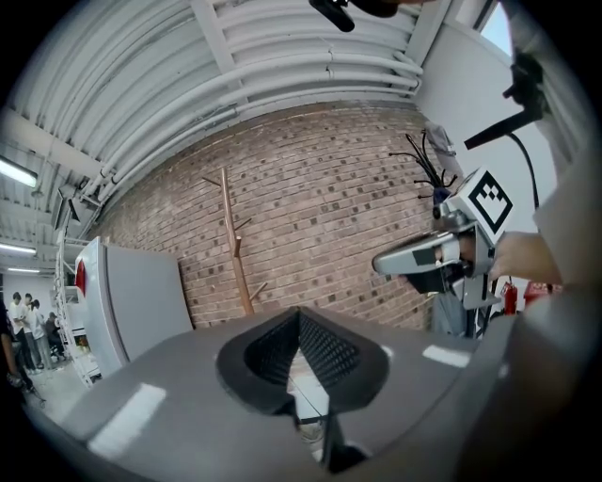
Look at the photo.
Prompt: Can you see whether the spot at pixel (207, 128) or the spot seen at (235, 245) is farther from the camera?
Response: spot at pixel (207, 128)

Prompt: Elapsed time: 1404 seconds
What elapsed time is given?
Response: The elapsed time given is 1404 seconds.

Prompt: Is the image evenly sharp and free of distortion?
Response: No, the wide-angle lens bends straight lines, the corners are dark, and some parts near the edges are blurry.

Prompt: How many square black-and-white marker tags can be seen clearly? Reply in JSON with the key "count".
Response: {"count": 1}

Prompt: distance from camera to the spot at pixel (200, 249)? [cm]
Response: 85.6

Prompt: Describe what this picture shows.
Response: A fisheye view from a gripper looks over a grey surface toward a brick wall with a wooden pole with pegs, while a hand and another device with a marker tag are at the right and some people stand far off at the left.

